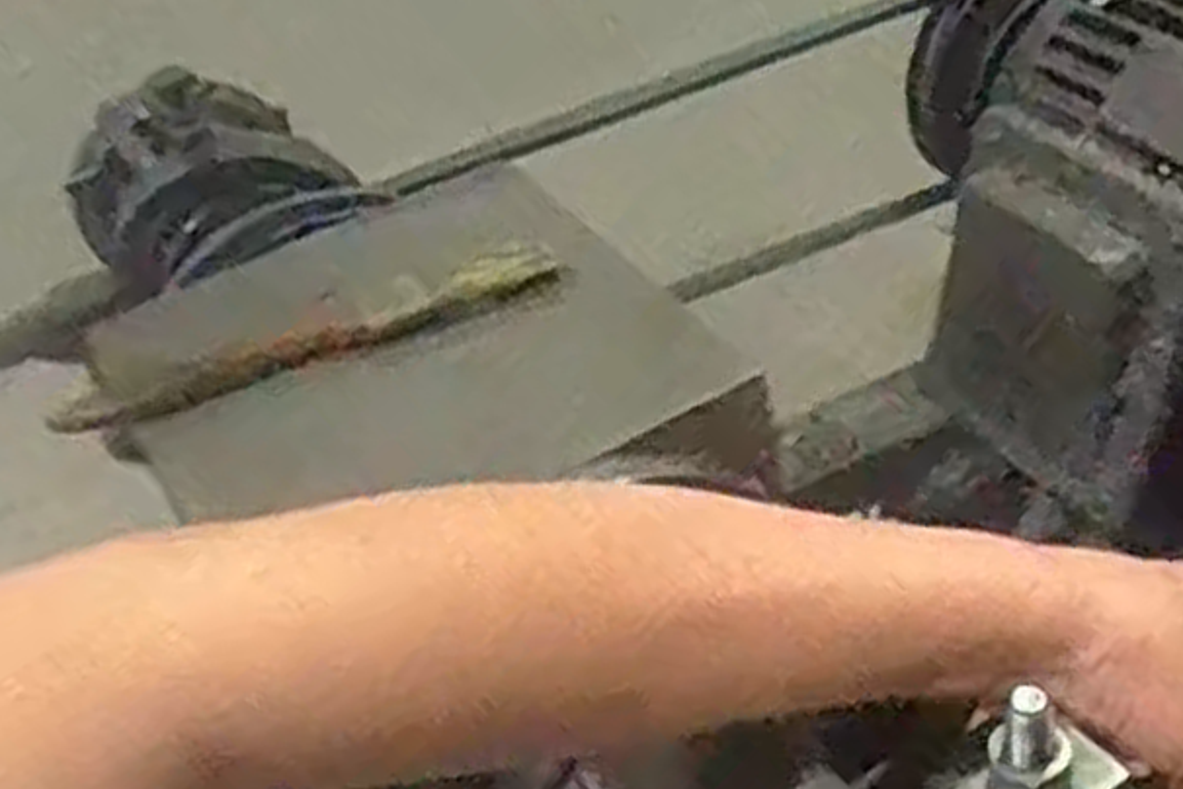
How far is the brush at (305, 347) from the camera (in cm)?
47.5
